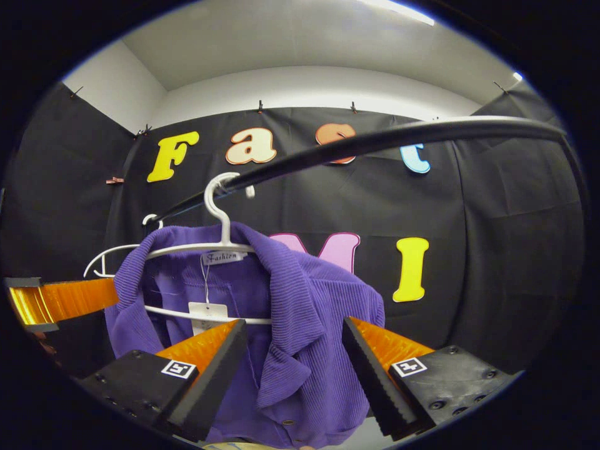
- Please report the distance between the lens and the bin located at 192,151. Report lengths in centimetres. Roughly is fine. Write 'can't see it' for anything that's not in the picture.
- can't see it
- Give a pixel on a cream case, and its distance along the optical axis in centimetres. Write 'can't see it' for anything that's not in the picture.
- can't see it
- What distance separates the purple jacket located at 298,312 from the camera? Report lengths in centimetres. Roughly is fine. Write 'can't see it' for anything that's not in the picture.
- about 18cm
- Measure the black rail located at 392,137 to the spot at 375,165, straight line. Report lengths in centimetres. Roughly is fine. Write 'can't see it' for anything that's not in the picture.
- about 78cm
